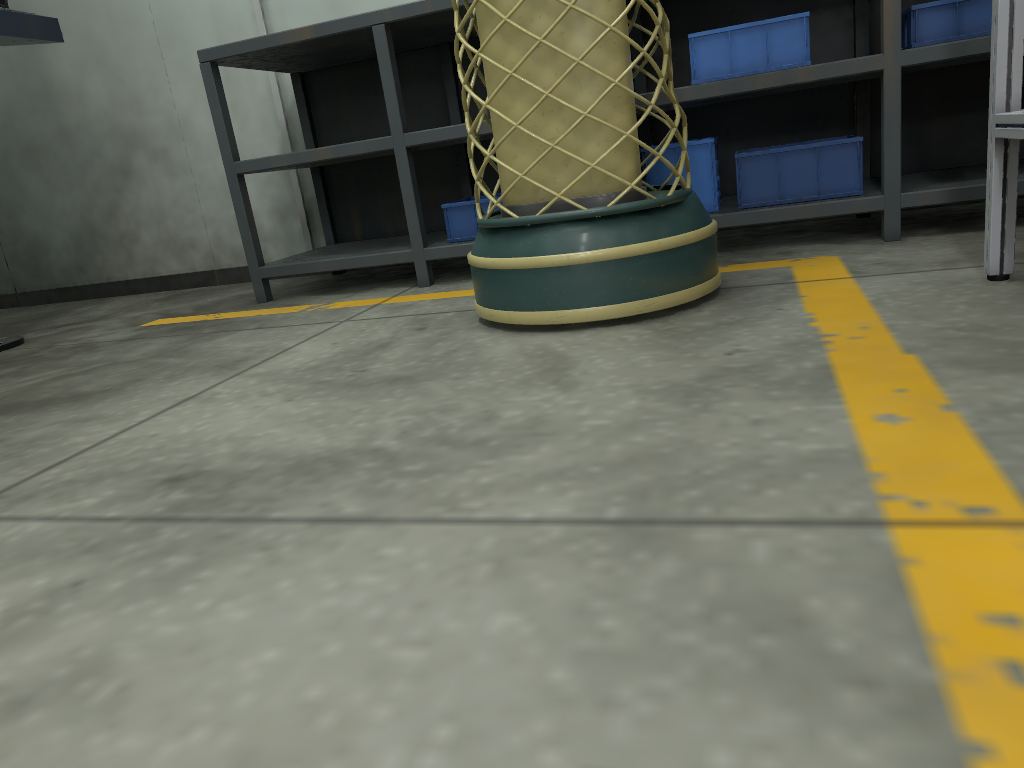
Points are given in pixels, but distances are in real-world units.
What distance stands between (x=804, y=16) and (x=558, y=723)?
1965 mm

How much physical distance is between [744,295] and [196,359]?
1.262 m

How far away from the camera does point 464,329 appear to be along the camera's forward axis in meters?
1.698

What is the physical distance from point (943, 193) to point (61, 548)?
2.022 metres

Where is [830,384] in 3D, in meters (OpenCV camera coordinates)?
(0.426, 0.001, 1.021)

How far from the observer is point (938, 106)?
2.328 metres

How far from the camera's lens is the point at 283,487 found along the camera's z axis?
0.949m

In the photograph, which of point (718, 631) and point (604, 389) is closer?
point (718, 631)

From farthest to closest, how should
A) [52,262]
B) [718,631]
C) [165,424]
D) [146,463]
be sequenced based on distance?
[52,262] > [165,424] > [146,463] > [718,631]

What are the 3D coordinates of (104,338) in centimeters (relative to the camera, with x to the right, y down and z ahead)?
(-124.4, -13.9, 232.9)

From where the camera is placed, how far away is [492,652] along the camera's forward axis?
0.571 meters

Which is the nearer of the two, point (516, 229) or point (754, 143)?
point (516, 229)

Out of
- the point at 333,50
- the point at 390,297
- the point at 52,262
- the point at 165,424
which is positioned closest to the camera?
the point at 165,424

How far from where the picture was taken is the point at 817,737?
44.9 cm

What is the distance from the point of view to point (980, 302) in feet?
4.272

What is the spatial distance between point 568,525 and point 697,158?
63.83 inches

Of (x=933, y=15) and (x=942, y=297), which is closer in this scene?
(x=942, y=297)

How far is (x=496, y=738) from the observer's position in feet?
1.594

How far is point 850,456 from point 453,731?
52.1 centimetres

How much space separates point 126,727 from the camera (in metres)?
0.549

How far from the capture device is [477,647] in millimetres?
580

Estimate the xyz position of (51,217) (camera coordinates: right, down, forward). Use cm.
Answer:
(-208.3, -75.3, 345.2)

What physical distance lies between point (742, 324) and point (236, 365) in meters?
1.068
